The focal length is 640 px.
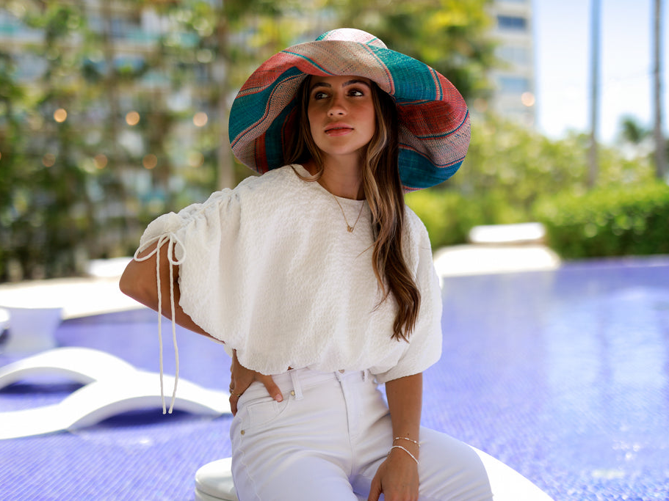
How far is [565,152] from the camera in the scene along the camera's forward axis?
27.6 m

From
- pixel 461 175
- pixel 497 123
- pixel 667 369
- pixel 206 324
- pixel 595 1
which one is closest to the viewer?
pixel 206 324

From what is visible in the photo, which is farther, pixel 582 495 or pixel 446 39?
pixel 446 39

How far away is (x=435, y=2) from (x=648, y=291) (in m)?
11.1

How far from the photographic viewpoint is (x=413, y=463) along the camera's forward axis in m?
1.51

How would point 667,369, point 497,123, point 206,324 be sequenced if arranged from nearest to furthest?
point 206,324 → point 667,369 → point 497,123

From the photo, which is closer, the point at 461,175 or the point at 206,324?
the point at 206,324

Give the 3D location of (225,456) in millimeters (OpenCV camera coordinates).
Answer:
(-514, 976, 3003)

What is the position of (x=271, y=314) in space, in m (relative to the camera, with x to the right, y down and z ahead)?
(-0.15, 0.15, 1.53)

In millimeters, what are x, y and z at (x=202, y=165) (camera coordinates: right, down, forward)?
(-3389, -2184, 16275)

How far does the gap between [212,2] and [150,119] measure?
11.5ft

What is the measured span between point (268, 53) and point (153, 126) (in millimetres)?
3258

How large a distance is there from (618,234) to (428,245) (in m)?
11.1

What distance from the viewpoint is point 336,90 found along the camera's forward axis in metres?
1.54

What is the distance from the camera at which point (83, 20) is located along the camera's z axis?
12952 mm

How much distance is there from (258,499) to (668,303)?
6998 millimetres

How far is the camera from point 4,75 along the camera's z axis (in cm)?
1161

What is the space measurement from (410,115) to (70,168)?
12094 mm

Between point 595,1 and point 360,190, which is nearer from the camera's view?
point 360,190

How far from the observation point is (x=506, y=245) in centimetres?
1529

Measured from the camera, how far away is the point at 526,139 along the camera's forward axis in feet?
90.4

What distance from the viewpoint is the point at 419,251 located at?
169 cm

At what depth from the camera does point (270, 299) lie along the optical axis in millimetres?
1527
